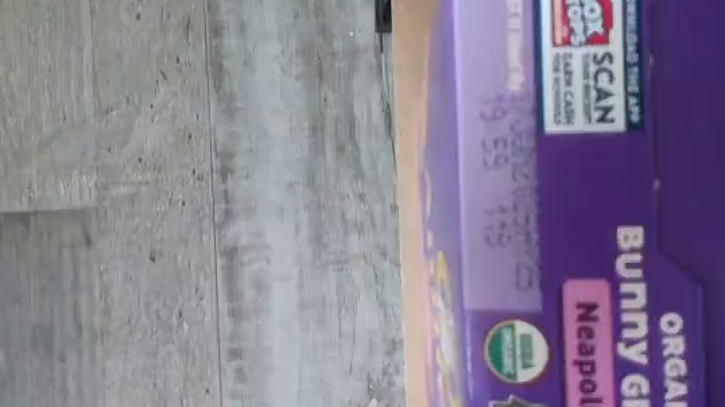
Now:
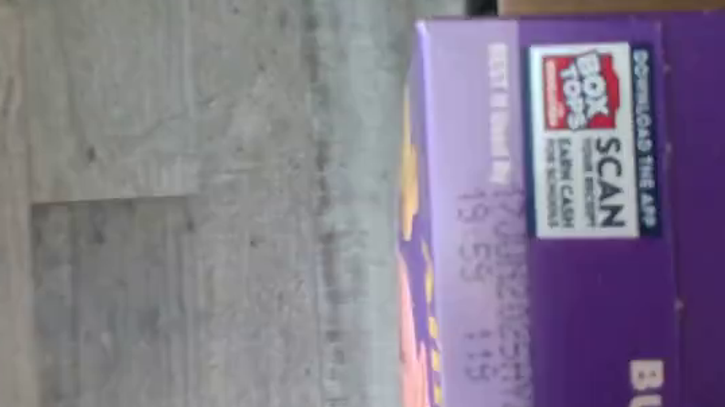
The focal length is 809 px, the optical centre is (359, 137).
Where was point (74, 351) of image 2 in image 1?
out of view
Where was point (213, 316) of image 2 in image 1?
[110, 333]
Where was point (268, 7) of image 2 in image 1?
[172, 13]
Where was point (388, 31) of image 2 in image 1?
[296, 39]
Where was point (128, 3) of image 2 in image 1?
[27, 9]
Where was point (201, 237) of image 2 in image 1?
[99, 252]
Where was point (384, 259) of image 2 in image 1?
[289, 275]
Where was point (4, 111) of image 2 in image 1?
out of view
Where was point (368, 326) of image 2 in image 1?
[272, 345]
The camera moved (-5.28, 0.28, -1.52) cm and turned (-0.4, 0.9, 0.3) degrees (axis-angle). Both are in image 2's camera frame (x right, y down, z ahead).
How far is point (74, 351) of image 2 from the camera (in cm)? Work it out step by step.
Same point in image 1: out of view, so can't triangulate
Estimated depth ≈ 41.0 cm
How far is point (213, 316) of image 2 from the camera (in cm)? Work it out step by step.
Same point in image 1: (110, 333)
Lens distortion: small
Without the rotation = (110, 333) rotated by (0.4, -0.9, -0.3) degrees = (97, 329)
Parallax in x = 97 - 213 = -116 px
Pixels from centre = 97 - 359 = -262 px
Depth = (focal length × move right - pixels from centre × move ahead) / parallax = (809 × (-5.28) - (-262) × (-1.52)) / (-116) = (-4271.52 - 398.24) / (-116) = -4669.76 / (-116) = 40.3 cm
